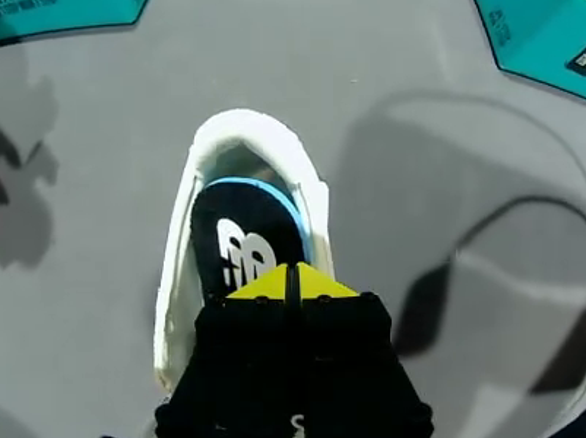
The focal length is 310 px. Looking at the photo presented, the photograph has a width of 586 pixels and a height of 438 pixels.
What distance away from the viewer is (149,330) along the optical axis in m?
0.21

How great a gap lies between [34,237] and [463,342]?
387mm

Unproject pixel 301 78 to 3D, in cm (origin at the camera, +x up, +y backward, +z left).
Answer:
(11.9, -24.4, -0.8)

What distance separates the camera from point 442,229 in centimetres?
23.4

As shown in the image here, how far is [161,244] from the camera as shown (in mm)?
222

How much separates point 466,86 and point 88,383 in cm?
44.9

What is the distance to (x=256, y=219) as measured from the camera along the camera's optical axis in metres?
0.14

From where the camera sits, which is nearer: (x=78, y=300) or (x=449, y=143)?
(x=78, y=300)

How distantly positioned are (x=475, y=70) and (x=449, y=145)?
0.10 m

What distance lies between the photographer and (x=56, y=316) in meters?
0.21

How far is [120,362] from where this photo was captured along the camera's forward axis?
8.16 inches

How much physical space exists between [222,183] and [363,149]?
0.475 feet

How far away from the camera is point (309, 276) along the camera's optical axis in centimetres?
10.9

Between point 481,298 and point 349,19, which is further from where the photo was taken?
point 349,19

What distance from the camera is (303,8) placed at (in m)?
0.25

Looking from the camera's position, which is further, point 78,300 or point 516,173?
point 516,173

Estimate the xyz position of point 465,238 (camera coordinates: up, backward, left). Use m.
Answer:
(-0.023, -0.234, -0.144)

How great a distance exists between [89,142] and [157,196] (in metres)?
0.09

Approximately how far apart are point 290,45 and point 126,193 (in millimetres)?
193

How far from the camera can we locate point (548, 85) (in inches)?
10.27

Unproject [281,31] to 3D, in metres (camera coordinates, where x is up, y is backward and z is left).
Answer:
(0.172, -0.249, 0.011)
